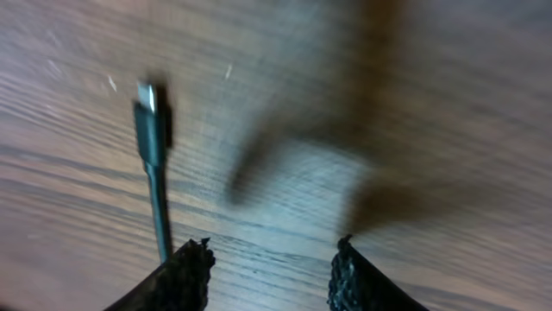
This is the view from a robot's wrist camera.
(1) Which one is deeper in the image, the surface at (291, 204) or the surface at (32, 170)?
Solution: The surface at (32, 170).
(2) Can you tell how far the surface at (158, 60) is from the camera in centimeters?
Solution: 8.4 centimetres.
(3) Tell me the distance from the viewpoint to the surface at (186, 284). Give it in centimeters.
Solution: 6.9 centimetres.
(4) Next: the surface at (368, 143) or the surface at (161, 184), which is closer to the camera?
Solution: The surface at (368, 143).
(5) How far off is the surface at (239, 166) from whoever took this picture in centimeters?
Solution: 9.7 centimetres.
